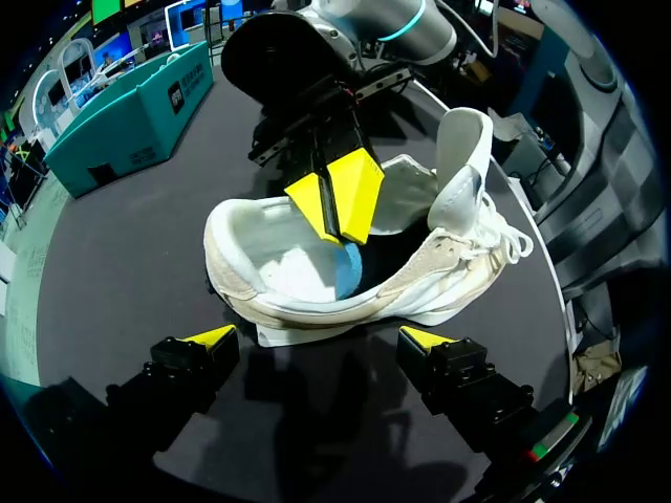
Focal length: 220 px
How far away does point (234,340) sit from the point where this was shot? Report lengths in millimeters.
101 mm.
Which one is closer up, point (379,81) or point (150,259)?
Point (379,81).
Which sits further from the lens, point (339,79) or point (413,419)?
Point (413,419).
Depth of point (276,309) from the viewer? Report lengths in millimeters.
102 mm.
